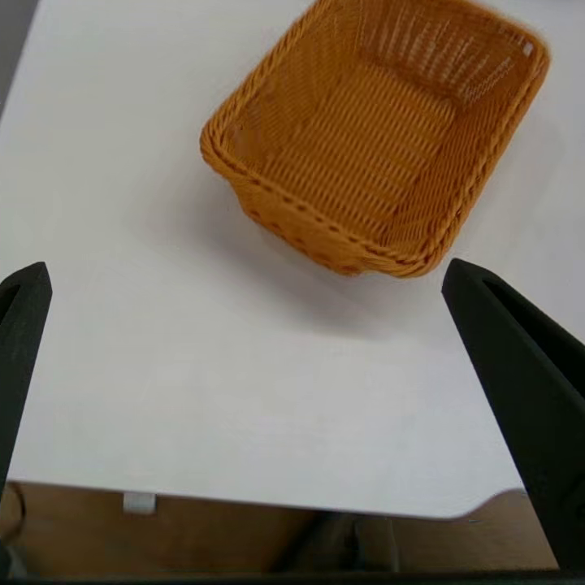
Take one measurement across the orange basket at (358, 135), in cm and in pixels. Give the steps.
True size ≈ 19.2 cm
Edge pixels: (265, 58), (485, 181)
Size in pixels = √((485 - 265)² + (181 - 58)²) = 252 px
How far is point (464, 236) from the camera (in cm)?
46.5
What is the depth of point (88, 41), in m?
0.519
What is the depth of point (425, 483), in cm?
38.3
